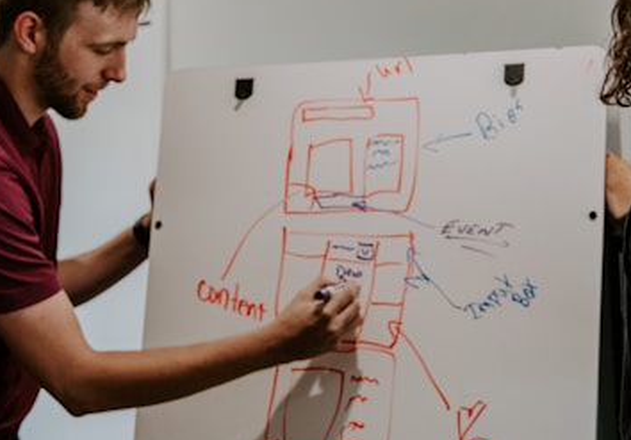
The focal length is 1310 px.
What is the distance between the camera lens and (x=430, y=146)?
6.13ft

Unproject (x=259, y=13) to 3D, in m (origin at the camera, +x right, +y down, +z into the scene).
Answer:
(-0.10, -0.39, 2.46)

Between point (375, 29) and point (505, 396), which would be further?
point (375, 29)

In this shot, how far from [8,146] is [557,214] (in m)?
0.78

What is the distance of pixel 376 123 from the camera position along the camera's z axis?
1919 mm

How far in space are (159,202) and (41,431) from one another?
1.58 m

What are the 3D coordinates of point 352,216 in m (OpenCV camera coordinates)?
(0.05, -0.01, 1.91)

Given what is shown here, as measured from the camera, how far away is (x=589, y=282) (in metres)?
1.73

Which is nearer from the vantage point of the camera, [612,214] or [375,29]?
[612,214]

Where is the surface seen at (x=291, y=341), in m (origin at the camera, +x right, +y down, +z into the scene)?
(-0.03, 0.16, 1.74)

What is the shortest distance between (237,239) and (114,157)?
136 cm

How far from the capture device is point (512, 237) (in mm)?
1792

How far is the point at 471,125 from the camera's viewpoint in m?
1.85

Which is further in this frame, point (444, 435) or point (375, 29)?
point (375, 29)

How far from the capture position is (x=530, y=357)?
1.75 meters

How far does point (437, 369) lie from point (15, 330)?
576 mm

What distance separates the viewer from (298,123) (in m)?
1.98

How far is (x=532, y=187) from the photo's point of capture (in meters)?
1.79

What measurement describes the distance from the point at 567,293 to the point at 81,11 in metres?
0.80

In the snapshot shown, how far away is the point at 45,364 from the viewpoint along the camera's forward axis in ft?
5.74

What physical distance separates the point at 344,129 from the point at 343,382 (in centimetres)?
38
